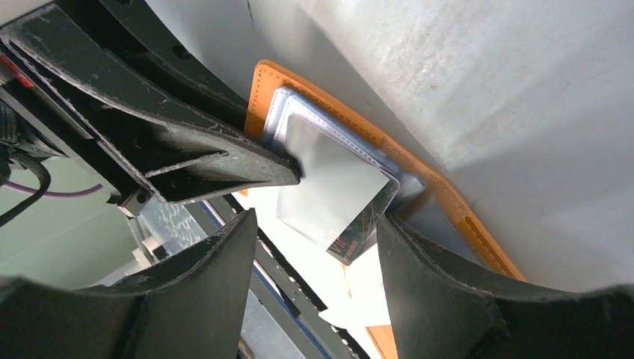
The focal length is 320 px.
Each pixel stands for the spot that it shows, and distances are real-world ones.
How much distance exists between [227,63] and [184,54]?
0.103 ft

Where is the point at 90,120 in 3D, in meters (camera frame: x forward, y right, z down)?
(0.139, -0.100, -0.026)

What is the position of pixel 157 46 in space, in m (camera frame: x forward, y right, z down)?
(0.148, -0.075, -0.062)

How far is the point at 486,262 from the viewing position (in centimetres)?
12.3

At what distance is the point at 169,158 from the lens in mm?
163

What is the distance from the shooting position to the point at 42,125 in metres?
0.141

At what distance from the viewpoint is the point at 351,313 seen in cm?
23.5

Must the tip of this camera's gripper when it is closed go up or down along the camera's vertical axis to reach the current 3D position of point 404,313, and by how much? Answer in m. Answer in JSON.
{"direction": "down", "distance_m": 0.027}

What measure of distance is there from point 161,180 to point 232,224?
0.236 ft

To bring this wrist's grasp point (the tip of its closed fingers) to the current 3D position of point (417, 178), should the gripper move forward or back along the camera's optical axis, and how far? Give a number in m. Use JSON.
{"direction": "back", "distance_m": 0.022}

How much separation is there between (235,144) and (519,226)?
11.6 centimetres

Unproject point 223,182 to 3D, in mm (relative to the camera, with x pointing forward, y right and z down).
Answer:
(171, -51, 1)

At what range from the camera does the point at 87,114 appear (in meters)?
0.138

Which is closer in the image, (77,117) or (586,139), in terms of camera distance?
(586,139)

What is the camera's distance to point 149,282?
0.230ft

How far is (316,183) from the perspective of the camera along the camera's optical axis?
0.155 meters

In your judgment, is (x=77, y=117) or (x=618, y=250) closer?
(x=618, y=250)

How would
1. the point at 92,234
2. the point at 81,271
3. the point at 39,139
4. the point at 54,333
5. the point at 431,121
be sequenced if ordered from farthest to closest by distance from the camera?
1. the point at 81,271
2. the point at 92,234
3. the point at 39,139
4. the point at 431,121
5. the point at 54,333

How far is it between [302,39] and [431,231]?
0.098 meters

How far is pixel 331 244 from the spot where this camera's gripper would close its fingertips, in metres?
0.034

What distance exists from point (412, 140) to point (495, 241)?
49 mm

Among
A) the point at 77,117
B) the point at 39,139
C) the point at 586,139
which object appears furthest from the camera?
the point at 39,139

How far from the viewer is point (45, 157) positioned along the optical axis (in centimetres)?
21.3

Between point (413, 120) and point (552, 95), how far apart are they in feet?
0.142

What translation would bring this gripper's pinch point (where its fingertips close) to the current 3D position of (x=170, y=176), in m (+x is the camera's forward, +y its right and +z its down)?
(0.025, -0.079, -0.019)

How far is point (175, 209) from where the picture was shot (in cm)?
44.3
